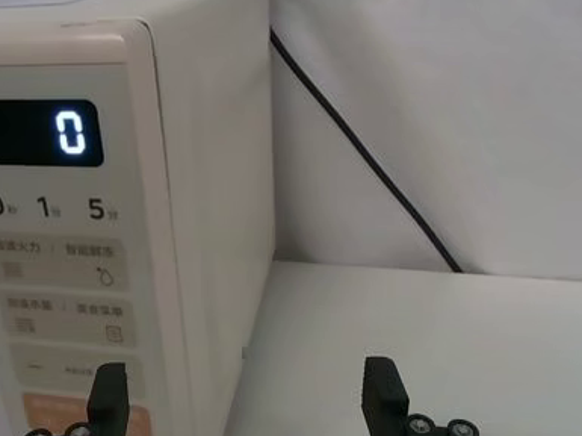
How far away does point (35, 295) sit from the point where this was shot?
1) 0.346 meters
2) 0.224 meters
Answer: 2) 0.224 meters
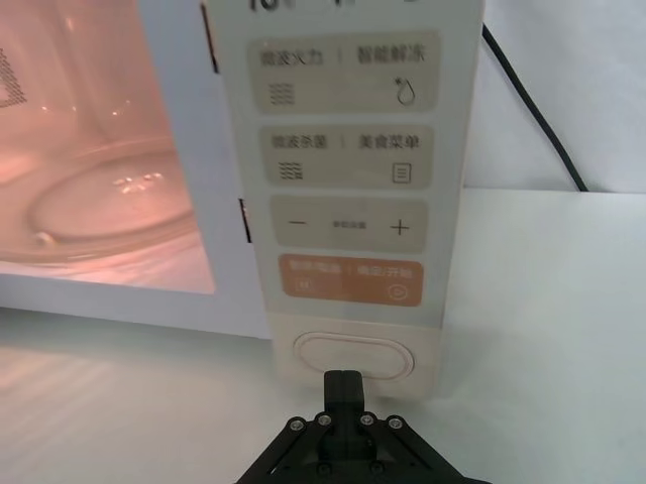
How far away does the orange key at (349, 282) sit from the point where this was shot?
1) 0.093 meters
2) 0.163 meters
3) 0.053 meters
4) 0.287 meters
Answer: 2) 0.163 meters
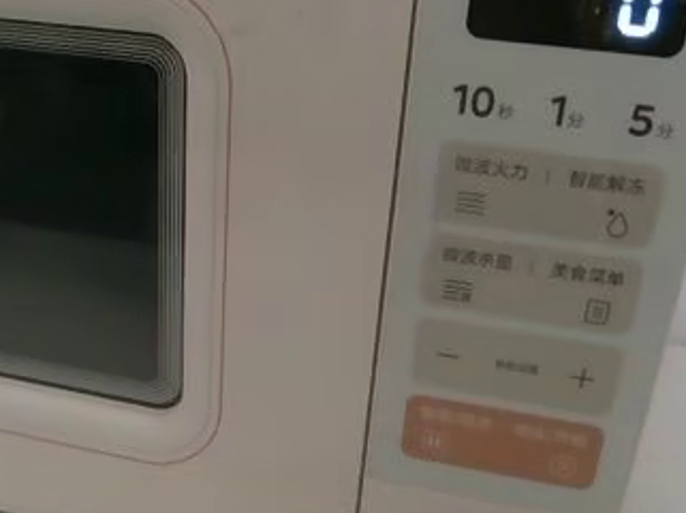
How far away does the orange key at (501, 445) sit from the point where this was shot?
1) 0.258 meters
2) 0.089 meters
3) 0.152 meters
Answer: 1) 0.258 meters
